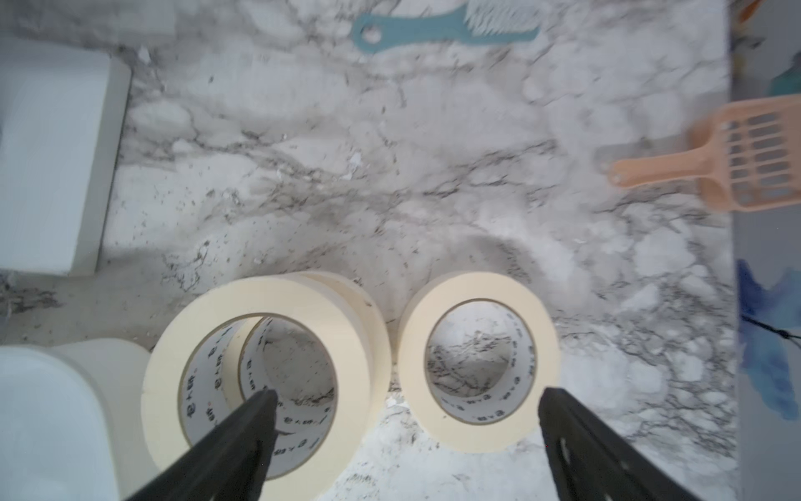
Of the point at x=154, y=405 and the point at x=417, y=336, the point at x=154, y=405 is higher.
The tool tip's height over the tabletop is 125 mm.
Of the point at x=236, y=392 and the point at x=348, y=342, the point at x=348, y=342 is higher.
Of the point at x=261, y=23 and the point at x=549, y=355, the point at x=549, y=355 is higher.
